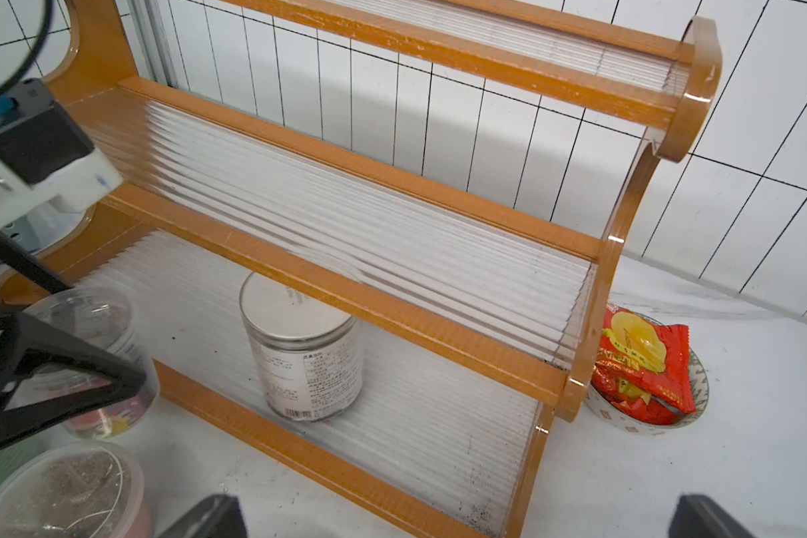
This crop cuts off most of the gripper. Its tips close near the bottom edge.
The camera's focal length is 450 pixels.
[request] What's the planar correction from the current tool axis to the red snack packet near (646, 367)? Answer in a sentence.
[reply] The sideways and vertical offset from the gripper's axis to the red snack packet near (646, 367) is 163 millimeters right and 163 millimeters down.
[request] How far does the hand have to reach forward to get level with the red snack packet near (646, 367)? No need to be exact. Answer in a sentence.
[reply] In the pointing direction, the distance still to close between the jaws and the red snack packet near (646, 367) is 251 millimeters.
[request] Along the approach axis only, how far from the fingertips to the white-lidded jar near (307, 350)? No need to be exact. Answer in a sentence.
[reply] The approach depth from the fingertips to the white-lidded jar near (307, 350) is about 188 millimeters.
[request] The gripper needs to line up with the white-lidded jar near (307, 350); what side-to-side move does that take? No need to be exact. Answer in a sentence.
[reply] With respect to the gripper tips, the lateral displacement of the white-lidded jar near (307, 350) is 106 millimeters left.
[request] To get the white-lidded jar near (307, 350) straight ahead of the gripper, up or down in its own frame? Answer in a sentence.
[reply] To aim directly at the white-lidded jar near (307, 350), the end effector must shift, in its own frame, down.
